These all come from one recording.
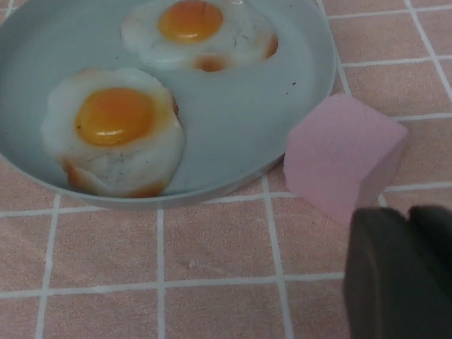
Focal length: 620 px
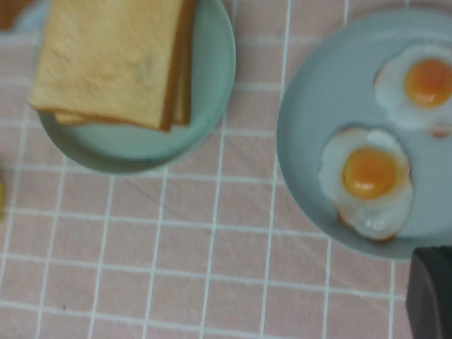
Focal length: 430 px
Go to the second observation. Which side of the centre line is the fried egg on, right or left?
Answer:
right
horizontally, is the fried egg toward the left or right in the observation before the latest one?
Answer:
left
